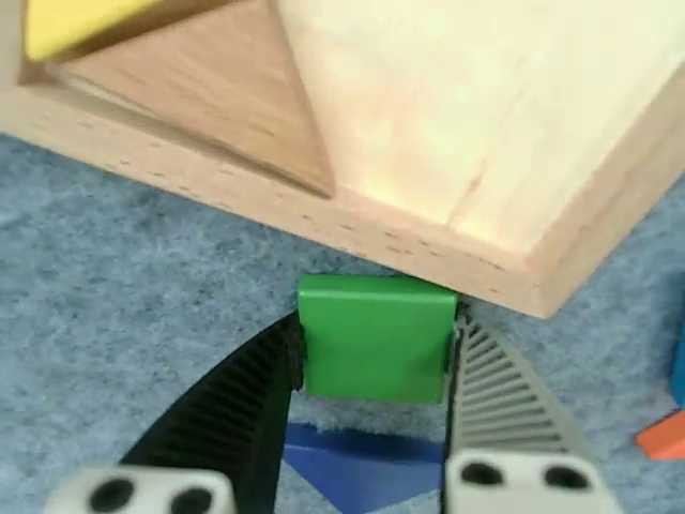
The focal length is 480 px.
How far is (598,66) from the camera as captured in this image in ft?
0.266

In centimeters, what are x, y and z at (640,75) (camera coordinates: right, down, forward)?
(5.1, -3.1, 8.2)

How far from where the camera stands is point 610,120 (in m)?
0.087

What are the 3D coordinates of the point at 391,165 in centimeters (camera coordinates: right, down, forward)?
(0.9, -1.8, 9.2)

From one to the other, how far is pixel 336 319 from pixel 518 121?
55 mm

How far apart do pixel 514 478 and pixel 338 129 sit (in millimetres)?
63

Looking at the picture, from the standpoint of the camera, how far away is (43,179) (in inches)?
3.73

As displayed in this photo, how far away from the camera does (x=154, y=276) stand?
10.9 centimetres

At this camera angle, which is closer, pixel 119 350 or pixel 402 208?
pixel 402 208

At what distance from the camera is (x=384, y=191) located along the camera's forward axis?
0.095 m

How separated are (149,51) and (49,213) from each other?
46 millimetres

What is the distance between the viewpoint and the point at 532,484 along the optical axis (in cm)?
7.0

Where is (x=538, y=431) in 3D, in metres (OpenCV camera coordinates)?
(0.033, 0.029, 0.082)

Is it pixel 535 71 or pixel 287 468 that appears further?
pixel 287 468

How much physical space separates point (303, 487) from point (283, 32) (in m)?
0.141

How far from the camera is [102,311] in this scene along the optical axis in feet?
0.376

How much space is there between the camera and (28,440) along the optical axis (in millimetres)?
144

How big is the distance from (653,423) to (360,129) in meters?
0.127

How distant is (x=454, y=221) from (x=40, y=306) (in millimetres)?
97

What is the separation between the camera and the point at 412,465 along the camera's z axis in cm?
13.9

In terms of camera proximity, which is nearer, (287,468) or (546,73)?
(546,73)

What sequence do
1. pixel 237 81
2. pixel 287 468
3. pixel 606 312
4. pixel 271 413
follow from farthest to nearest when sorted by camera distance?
1. pixel 287 468
2. pixel 606 312
3. pixel 271 413
4. pixel 237 81

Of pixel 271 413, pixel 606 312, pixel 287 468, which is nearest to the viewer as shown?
pixel 271 413
